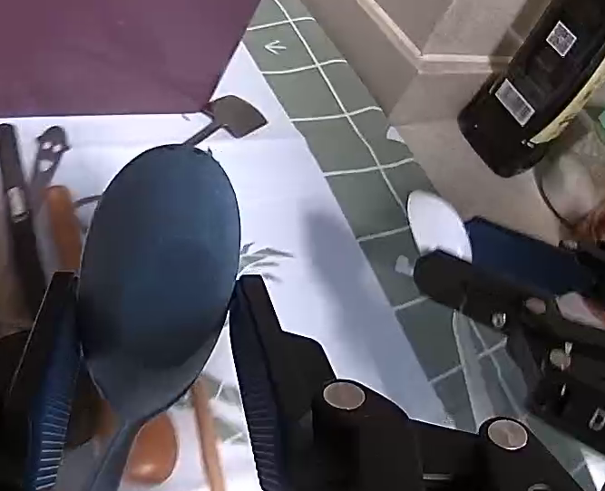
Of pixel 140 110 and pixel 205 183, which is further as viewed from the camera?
pixel 140 110

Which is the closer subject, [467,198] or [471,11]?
[471,11]

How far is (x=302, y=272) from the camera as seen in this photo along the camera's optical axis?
0.300 metres

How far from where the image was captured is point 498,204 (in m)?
0.428

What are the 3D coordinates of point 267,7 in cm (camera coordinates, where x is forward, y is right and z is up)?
(42.5, -2.3, 19.2)

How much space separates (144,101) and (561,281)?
237mm

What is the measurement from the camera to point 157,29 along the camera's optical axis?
257 mm

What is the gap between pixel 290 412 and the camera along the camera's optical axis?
8.1 centimetres

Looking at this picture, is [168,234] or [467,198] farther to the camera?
[467,198]

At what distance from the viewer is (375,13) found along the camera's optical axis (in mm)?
404

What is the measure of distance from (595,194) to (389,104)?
8.01 inches

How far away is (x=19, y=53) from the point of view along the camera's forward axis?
0.749 feet

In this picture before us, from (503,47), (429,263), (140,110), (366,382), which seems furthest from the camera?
(503,47)

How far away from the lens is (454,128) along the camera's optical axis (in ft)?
1.517

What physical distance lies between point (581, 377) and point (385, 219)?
22.0 centimetres

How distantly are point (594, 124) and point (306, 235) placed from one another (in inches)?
11.44

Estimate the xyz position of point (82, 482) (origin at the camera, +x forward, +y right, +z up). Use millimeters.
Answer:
(190, -77, -95)

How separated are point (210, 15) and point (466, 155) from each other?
10.30 inches

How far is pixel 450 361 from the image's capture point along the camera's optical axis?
310mm

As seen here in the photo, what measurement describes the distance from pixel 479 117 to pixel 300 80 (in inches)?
6.33

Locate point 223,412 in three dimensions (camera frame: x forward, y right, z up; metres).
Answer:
(0.236, -0.031, -0.074)

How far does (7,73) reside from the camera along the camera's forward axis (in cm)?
23.6

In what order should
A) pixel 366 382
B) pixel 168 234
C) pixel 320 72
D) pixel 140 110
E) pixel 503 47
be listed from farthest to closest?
1. pixel 503 47
2. pixel 320 72
3. pixel 140 110
4. pixel 366 382
5. pixel 168 234
